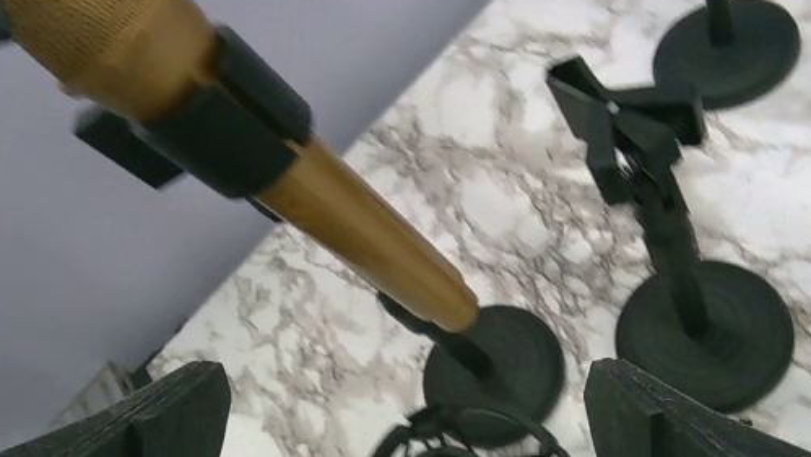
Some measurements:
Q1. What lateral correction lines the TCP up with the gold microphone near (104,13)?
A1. left: 8.3 centimeters

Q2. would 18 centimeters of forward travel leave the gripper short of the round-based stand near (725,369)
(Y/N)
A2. N

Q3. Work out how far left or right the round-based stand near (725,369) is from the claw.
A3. right: 18.9 centimeters

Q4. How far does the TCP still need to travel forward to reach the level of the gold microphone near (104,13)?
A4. 9.0 centimeters

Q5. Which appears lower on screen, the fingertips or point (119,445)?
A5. point (119,445)

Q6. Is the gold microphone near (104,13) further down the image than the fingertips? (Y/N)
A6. N

